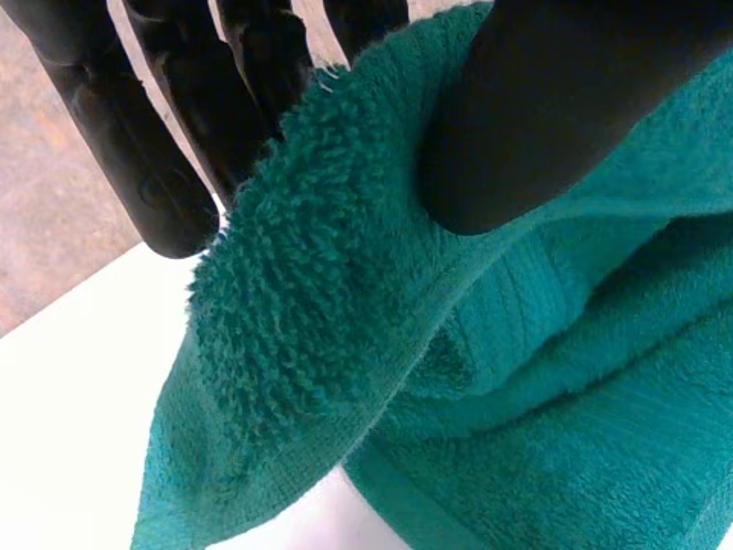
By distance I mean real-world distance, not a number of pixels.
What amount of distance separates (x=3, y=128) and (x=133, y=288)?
21.1 cm

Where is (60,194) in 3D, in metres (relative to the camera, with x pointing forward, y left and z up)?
(0.618, 0.327, 0.086)

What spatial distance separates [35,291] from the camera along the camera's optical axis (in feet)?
2.10

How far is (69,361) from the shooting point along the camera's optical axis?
51.9cm

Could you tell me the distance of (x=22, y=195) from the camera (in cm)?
60.4

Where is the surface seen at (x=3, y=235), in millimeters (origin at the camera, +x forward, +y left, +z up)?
(610, 384, 42)

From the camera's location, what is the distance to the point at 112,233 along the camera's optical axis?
2.142 feet

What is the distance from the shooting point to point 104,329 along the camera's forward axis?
538 mm

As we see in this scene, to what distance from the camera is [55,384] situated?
0.50 m

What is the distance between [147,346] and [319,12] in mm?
416

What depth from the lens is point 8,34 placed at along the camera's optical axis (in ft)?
1.80

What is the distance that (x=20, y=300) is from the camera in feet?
2.09

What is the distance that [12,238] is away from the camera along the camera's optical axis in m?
0.61

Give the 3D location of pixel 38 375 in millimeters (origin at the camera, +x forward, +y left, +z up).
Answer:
(523, 293, -90)
